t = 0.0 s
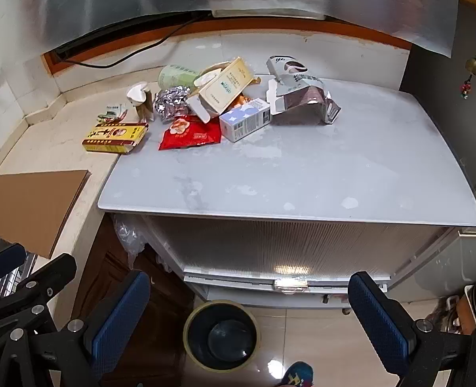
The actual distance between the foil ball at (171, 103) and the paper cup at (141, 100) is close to 68mm.
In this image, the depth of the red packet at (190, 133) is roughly 452mm.
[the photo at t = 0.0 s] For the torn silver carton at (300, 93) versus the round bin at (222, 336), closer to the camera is the torn silver carton.
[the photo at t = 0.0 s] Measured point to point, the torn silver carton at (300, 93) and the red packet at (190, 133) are 218mm apart.
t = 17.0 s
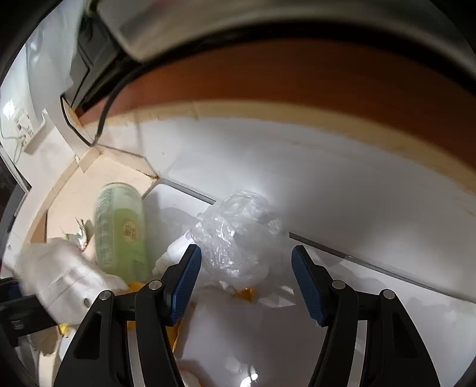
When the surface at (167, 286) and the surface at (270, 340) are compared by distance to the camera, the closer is the surface at (167, 286).
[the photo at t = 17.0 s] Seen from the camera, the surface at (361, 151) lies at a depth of 69mm.
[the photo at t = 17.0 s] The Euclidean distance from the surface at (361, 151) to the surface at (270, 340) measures 154mm.
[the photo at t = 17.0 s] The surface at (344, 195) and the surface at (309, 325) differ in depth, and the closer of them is the surface at (344, 195).
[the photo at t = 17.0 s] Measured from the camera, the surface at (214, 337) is 132mm away.
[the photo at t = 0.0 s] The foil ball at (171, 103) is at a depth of 477mm.
